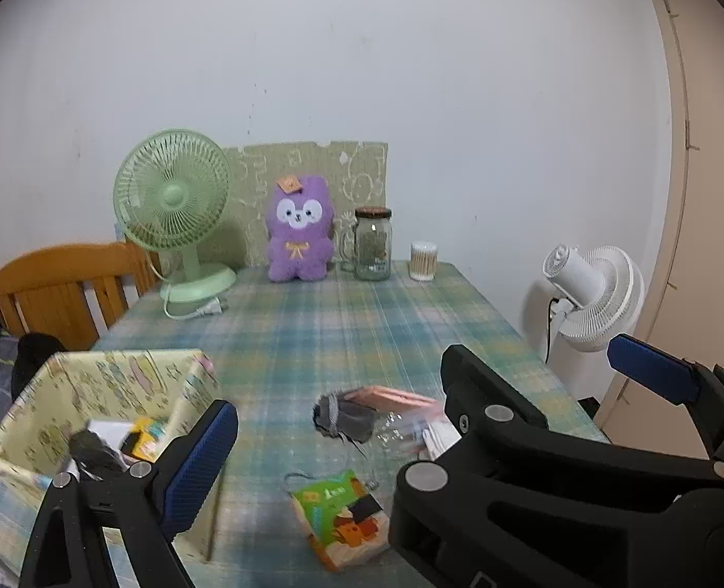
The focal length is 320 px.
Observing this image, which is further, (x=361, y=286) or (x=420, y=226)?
(x=420, y=226)

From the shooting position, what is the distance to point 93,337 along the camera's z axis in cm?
70.7

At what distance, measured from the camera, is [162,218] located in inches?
17.38

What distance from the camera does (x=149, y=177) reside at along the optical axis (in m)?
0.408

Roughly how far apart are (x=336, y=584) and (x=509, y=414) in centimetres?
19.9

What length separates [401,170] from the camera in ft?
2.192

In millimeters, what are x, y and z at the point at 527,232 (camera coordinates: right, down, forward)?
(440, -170, 759)

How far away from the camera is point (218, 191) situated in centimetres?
48.9

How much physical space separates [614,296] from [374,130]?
2.170 ft

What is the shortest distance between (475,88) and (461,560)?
808 mm

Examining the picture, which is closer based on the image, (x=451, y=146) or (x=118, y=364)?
(x=118, y=364)

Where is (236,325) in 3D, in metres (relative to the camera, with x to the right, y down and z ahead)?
(-0.197, 0.048, 0.471)

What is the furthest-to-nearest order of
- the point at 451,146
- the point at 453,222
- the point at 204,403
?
the point at 453,222 > the point at 451,146 > the point at 204,403

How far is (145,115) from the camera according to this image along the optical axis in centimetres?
52.4

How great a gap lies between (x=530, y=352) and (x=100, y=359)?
1.736 feet

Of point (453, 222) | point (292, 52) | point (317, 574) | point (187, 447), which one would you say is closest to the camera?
point (187, 447)

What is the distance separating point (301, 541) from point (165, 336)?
38.6cm

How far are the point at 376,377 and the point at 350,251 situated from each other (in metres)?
0.417

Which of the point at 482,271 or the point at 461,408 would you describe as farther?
the point at 482,271

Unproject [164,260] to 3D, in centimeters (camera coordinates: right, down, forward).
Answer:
(-48.5, -9.1, 67.5)

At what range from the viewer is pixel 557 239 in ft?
2.551

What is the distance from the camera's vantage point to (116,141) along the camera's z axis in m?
0.531

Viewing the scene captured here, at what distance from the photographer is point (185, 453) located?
71mm
